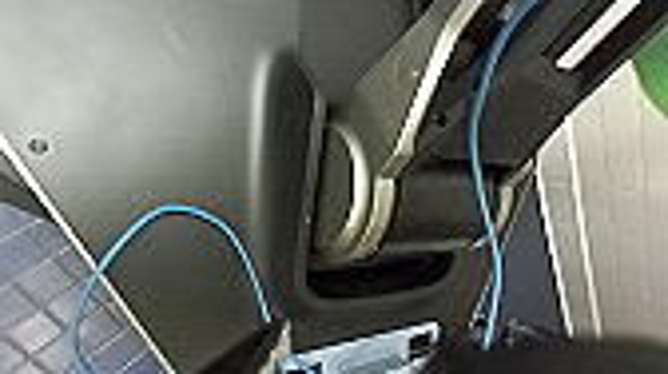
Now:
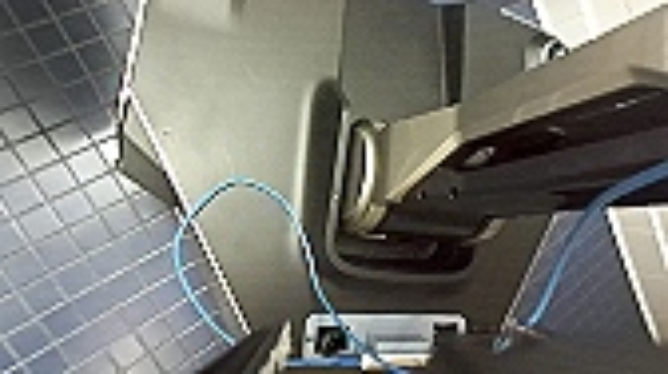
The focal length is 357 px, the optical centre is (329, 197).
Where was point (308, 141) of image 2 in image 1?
[263, 139]
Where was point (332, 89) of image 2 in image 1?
[293, 63]
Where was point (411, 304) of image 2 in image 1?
[387, 323]
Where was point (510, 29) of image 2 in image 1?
out of view
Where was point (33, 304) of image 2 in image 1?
out of view
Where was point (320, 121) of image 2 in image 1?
[279, 111]
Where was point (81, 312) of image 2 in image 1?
out of view
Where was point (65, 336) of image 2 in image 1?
out of view
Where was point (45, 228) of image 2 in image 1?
out of view
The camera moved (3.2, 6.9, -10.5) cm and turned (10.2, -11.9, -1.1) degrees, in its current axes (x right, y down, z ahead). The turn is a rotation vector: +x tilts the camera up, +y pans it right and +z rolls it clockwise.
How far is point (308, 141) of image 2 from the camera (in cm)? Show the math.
In image 1: (263, 139)
Lens distortion: small
With the camera's turn undone = (263, 139) rotated by (-10.2, 11.9, 1.1) degrees = (339, 203)
Disparity in y = 203 - 141 = 62 px
Pixels from centre = 203 - 197 = 6 px
Depth = (focal length × move down - pixels from centre × move ahead) / disparity = (357 × 6.9 - 6 × (-10.5)) / 62 = (2463.3 - (-63)) / 62 = 2526.3 / 62 = 40.7 cm
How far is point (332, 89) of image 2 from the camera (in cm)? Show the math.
In image 1: (293, 63)
Lens distortion: small
With the camera's turn undone = (293, 63) rotated by (-10.2, 11.9, 1.1) degrees = (369, 132)
Disparity in y = 132 - 89 = 43 px
Pixels from centre = 132 - 197 = -65 px
Depth = (focal length × move down - pixels from centre × move ahead) / disparity = (357 × 6.9 - (-65) × (-10.5)) / 43 = (2463.3 - 682.5) / 43 = 1780.8 / 43 = 41.4 cm
